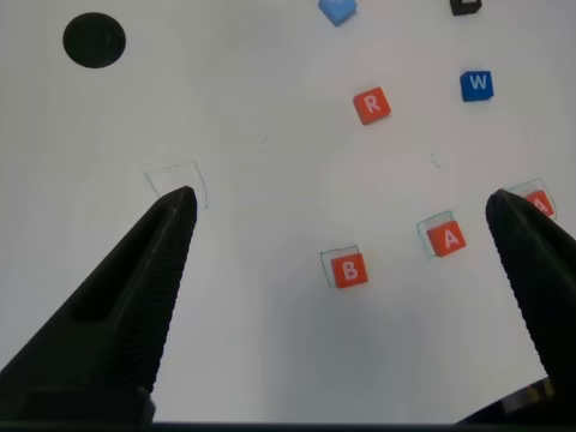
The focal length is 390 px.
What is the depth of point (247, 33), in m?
0.408
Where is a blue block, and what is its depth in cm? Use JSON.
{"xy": [477, 84], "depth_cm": 42.6}
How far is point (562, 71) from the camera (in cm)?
46.4
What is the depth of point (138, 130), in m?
0.381
